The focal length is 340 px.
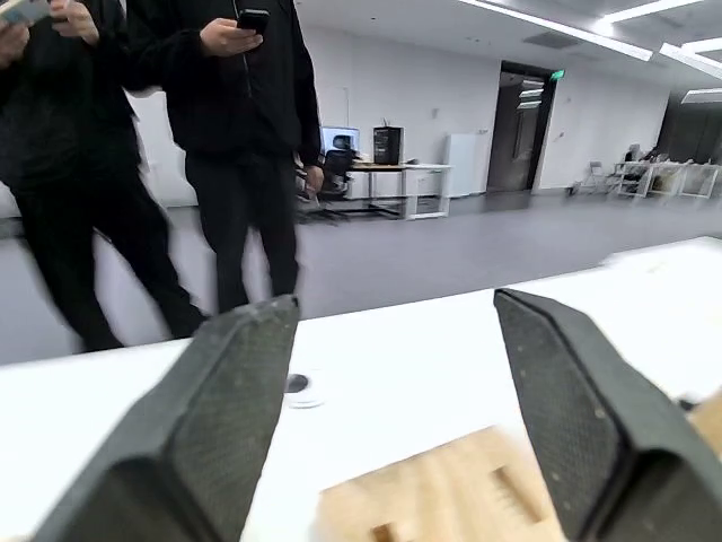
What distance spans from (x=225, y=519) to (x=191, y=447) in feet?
0.057

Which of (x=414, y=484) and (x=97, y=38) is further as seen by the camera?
(x=97, y=38)

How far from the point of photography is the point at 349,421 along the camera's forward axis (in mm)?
313

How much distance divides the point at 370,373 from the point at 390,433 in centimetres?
8.8

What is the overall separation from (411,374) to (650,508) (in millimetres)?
347

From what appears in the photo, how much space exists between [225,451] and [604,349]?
0.234ft

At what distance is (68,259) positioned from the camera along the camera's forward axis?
969 millimetres

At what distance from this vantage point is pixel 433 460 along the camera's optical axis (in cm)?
26.8

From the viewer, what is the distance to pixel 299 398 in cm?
33.5

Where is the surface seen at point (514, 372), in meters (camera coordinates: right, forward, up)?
(0.036, 0.086, -0.021)

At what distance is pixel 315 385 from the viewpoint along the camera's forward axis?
35.5cm

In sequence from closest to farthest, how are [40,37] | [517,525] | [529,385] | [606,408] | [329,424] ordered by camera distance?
[606,408] < [529,385] < [517,525] < [329,424] < [40,37]

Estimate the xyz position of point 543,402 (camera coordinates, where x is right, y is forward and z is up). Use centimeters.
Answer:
(3.5, 7.1, -2.3)

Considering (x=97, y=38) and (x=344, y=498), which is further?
(x=97, y=38)

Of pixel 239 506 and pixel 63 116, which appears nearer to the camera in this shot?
pixel 239 506

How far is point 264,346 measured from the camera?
0.253 feet

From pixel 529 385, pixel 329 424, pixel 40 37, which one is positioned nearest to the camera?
pixel 529 385

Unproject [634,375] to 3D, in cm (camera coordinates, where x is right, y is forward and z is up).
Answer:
(4.5, 5.8, -1.5)

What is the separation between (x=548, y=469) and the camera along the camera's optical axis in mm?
70

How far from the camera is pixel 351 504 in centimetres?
23.2

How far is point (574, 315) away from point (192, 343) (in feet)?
0.253

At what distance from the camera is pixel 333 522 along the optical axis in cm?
22.2
